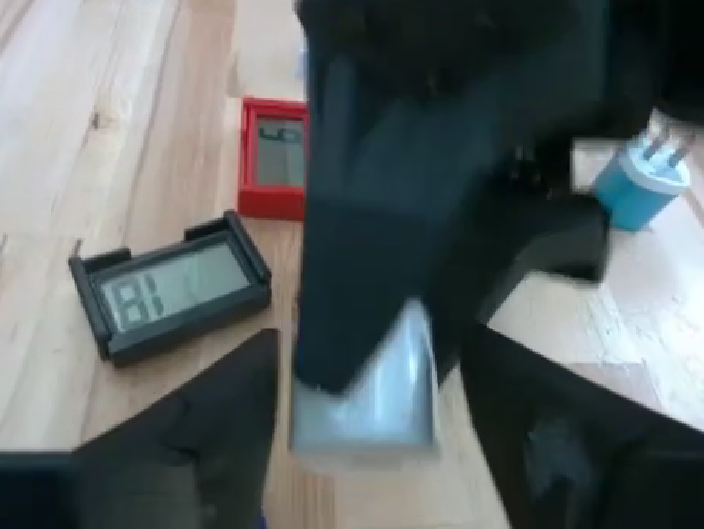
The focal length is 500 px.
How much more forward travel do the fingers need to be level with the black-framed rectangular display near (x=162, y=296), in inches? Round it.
~2 inches.
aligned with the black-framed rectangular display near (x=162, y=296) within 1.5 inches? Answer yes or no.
No.
